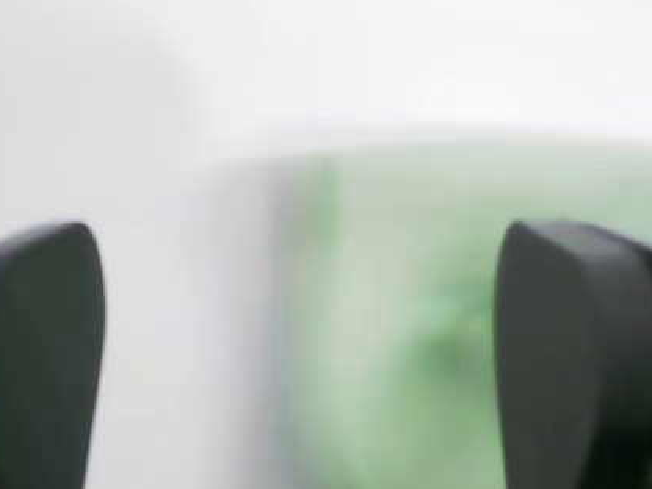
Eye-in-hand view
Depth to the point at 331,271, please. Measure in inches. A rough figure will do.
7 in
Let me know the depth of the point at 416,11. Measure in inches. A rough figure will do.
7 in
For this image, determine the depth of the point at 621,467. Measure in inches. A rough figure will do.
3 in
